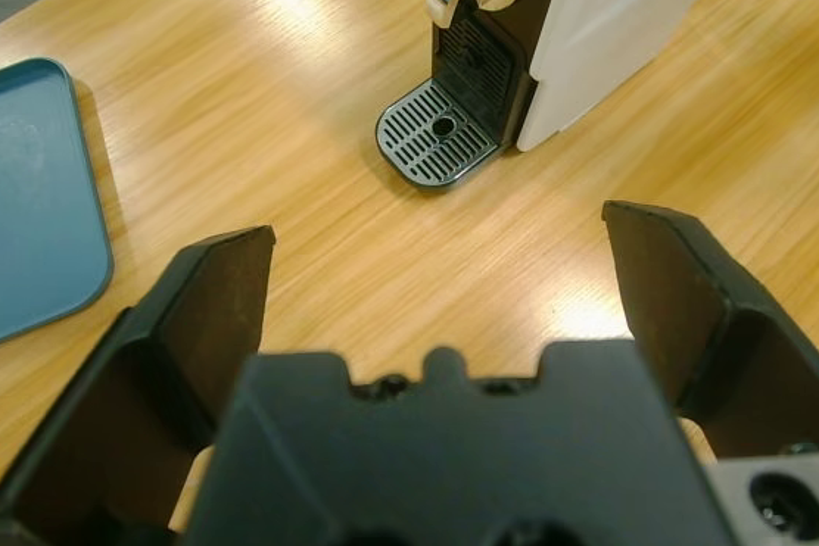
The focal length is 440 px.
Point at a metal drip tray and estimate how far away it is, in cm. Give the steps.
Pixel: (430, 139)
Edges: (395, 103), (464, 173)
Size in pixels = sqrt((464 - 395)^2 + (173 - 103)^2) = 98 px
Physical size: about 8.2 cm
Distance from the camera = focal length * physical size / size in pixels = 440 * 8.2 / 98 = 36.8 cm
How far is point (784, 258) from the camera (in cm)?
35.3
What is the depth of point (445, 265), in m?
0.34
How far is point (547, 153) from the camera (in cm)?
37.5
